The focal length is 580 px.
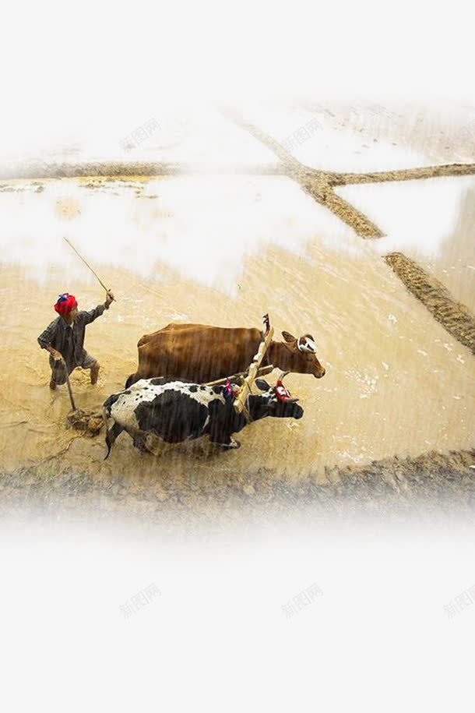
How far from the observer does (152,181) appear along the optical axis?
956cm

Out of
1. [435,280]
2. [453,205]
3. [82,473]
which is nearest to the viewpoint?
[82,473]

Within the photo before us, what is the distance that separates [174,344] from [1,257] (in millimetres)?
3558

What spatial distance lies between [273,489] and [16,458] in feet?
7.27

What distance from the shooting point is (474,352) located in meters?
6.76

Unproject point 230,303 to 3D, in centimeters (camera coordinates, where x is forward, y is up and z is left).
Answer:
(701, 64, 8)

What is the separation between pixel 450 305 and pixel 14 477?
5555mm

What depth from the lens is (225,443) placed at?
501 cm

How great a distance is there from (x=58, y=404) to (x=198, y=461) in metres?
1.44

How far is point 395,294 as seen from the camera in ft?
24.9

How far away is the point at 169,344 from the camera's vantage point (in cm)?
500

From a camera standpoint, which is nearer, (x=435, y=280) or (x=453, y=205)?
(x=435, y=280)

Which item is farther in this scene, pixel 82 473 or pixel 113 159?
pixel 113 159

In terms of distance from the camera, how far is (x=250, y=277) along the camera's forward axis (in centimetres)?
750

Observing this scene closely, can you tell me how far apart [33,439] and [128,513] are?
3.72ft

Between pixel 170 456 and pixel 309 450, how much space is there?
1284mm

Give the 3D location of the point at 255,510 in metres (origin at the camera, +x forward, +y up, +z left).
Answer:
(4.79, -1.27, -0.15)

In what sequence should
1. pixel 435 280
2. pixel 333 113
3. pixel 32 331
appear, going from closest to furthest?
1. pixel 32 331
2. pixel 435 280
3. pixel 333 113

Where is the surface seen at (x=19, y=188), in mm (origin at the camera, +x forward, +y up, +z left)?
(8867, 2575, 3359)

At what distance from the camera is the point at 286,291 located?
732 cm

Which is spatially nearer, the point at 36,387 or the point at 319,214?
the point at 36,387

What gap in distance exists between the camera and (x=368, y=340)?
6.74 m

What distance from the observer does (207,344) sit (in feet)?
16.5
